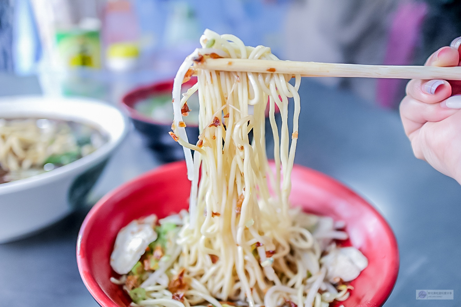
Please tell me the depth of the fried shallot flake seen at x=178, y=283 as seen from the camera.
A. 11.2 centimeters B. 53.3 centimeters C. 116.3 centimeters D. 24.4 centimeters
D
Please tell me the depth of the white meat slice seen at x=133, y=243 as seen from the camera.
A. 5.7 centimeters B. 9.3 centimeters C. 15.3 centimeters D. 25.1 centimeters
D
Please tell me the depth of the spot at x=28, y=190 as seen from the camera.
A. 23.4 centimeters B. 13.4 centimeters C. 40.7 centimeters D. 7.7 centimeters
A
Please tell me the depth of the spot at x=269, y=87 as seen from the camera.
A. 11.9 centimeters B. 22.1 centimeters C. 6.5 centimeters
B
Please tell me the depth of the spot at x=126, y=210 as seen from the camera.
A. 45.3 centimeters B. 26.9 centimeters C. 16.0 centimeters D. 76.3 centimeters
B
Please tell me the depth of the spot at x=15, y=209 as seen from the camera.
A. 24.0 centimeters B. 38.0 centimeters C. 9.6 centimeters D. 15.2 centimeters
A
